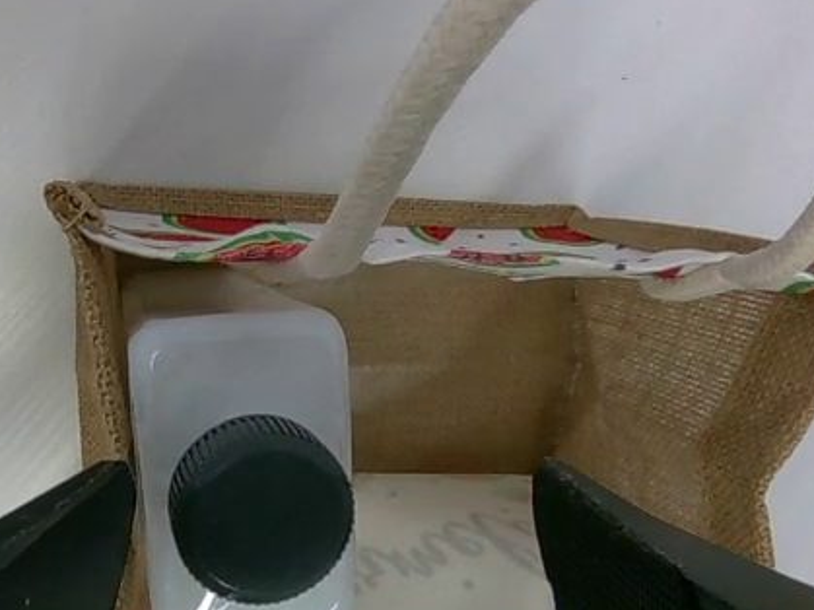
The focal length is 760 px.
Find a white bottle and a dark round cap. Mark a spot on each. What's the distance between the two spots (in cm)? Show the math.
White bottle: at (239, 370), depth: about 15.3 cm
Dark round cap: at (261, 498), depth: about 14.2 cm
Gap in the image plane: about 2.5 cm
Depth gap = 15.3 - 14.2 = 1.1 cm
Distance = sqrt(gap in the image plane^2 + depth gap^2) = sqrt(2.5^2 + 1.1^2) = 2.7 cm
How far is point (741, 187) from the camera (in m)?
0.367
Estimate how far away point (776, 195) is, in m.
0.373
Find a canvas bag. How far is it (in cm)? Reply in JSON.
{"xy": [680, 405], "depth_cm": 24.5}
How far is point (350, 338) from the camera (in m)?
0.324
